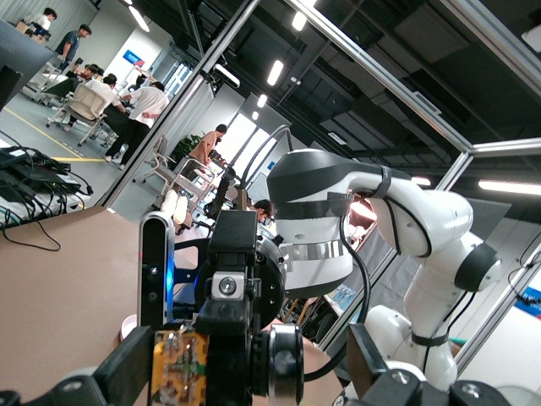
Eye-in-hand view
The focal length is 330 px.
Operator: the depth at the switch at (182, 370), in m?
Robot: ~0.139 m
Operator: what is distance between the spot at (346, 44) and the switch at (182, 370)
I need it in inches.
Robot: ~58.7 in
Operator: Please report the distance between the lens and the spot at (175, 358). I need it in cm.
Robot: ~14.0 cm
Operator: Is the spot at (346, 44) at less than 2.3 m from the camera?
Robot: Yes
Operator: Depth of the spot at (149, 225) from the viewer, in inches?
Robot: ~8.2 in
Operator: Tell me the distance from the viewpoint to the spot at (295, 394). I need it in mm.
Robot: ~148 mm
